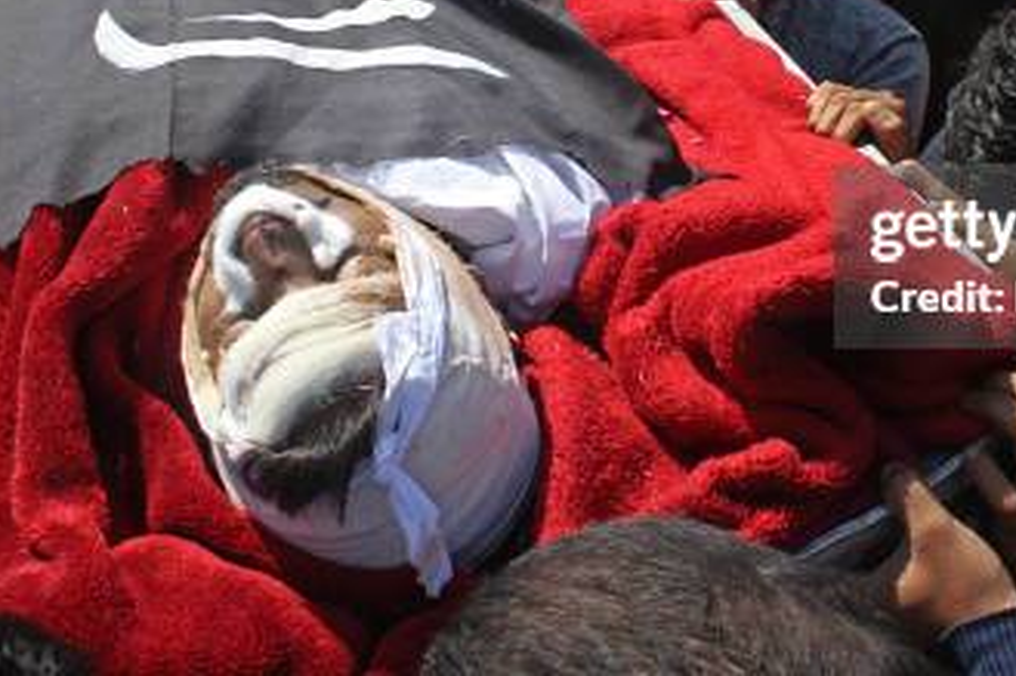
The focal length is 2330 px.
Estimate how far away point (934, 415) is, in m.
1.69
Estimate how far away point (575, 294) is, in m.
1.78
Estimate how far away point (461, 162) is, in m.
1.81
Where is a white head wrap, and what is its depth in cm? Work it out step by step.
Pixel: (418, 421)
Endpoints: (217, 220), (498, 544)
Span in the image = √((498 − 217)² + (544 − 220)²) = 429 px
Real span ≈ 29.5 cm
Depth = focal length × real span / span in the image = 2330 × 29.5 / 429 = 160.2 cm
